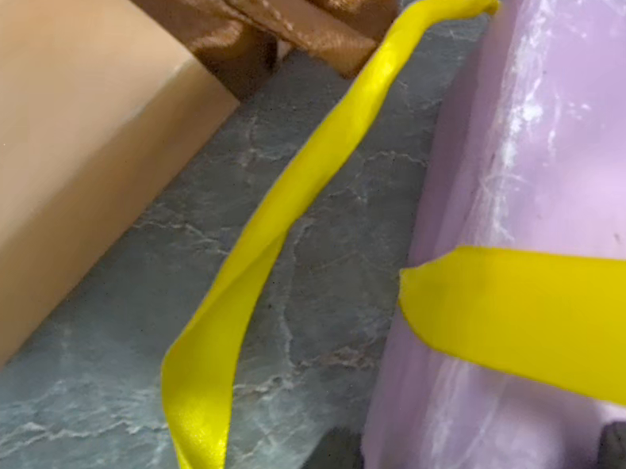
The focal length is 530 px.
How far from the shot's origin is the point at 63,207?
0.369 feet

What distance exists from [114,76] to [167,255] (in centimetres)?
7.0

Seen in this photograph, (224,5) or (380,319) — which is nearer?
(224,5)

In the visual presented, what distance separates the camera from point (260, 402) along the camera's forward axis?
0.548 ft

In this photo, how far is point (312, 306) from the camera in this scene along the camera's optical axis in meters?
0.168

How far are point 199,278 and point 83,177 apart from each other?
0.062 meters

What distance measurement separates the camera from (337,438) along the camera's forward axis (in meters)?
0.094

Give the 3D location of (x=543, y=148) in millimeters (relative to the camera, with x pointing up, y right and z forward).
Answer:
(13, 39, 84)

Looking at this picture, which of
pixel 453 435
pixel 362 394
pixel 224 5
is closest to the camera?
pixel 453 435

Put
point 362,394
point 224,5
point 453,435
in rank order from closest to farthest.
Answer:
1. point 453,435
2. point 224,5
3. point 362,394

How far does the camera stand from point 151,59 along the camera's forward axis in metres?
0.105

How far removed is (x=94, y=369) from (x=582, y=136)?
0.450 ft

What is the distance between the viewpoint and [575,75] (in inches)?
3.38

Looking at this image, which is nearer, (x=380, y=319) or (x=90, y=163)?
(x=90, y=163)

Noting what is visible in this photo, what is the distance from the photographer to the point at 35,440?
166 mm

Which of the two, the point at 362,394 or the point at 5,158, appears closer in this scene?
the point at 5,158

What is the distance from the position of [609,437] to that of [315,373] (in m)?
0.095

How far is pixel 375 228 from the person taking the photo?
0.553ft

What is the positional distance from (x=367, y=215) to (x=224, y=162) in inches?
1.74

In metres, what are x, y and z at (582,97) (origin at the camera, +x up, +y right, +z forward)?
(0.023, 0.048, 0.085)

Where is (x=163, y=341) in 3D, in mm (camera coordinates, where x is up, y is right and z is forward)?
(-26, -37, 167)

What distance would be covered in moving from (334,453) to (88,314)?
3.83 inches

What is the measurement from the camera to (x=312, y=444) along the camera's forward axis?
6.58 inches
